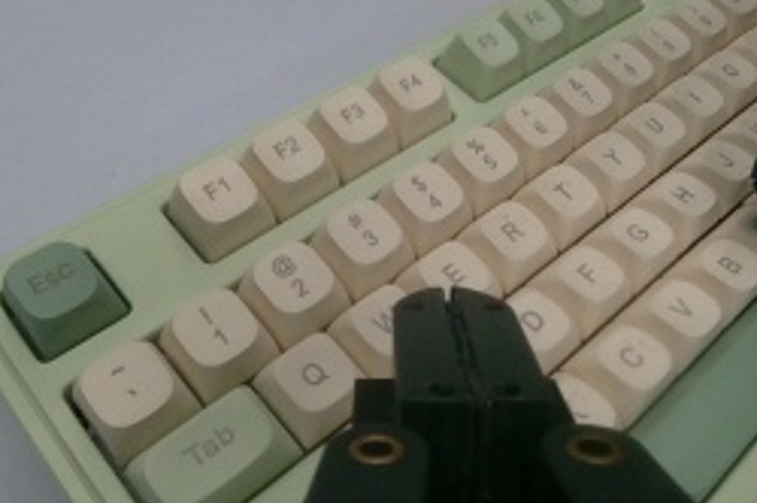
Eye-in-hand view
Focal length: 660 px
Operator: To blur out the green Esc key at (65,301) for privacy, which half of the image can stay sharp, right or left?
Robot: right
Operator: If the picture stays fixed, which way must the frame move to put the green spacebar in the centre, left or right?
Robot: right
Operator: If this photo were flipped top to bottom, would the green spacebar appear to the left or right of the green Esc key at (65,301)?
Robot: right
